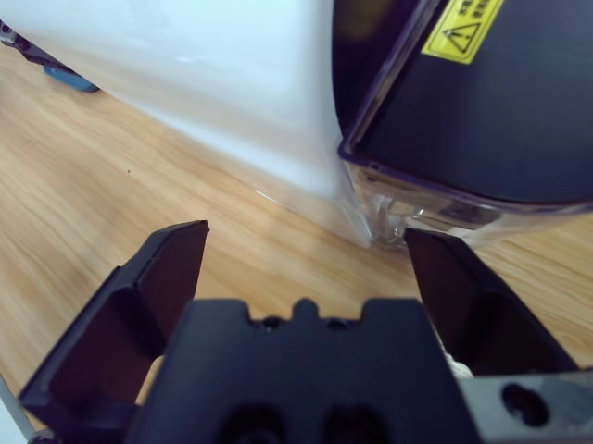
<question>need distance pixel <510, 102> to pixel <454, 45>
I need it in centimetres. Reply in plain English.</question>
<answer>roughly 2.1 cm</answer>
<question>between pixel <205, 279> and pixel <371, 116> which is further from camera
Reply in plain English.</question>
<answer>That's pixel <205, 279>.</answer>
<question>pixel <550, 62> or pixel <145, 149> nearer to camera
Reply in plain English.</question>
<answer>pixel <550, 62></answer>
<question>From where this photo was taken, how far away is pixel <560, 302>? I need it in centimetres. Reply in plain English.</question>
<answer>It's 18.4 cm away.</answer>
